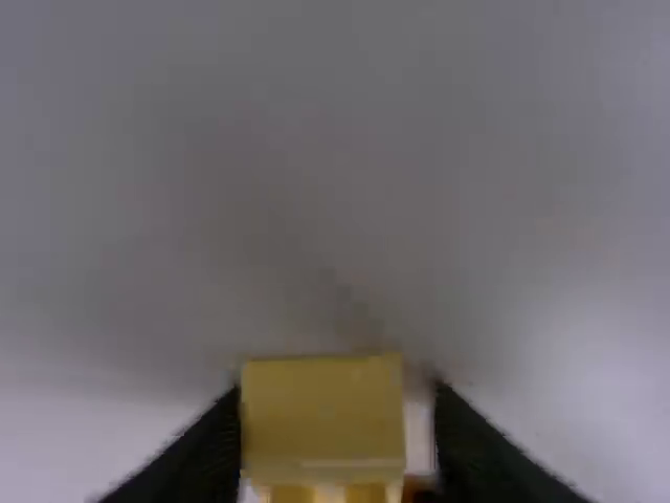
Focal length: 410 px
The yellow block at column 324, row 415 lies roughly 0.5 in from the fingertips.
